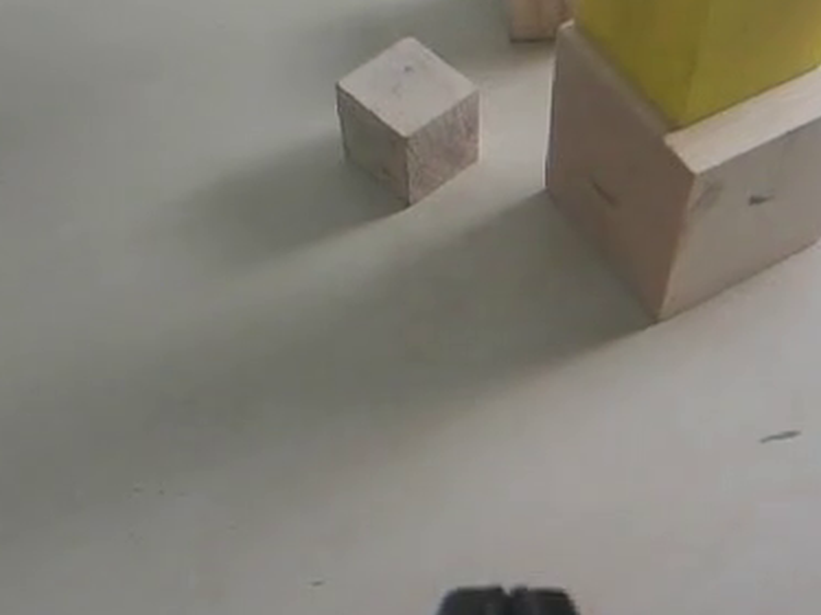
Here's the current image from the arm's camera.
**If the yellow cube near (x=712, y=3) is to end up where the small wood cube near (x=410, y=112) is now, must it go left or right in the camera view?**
Left

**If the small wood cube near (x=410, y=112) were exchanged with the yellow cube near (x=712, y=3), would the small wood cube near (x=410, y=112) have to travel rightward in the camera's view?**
Yes

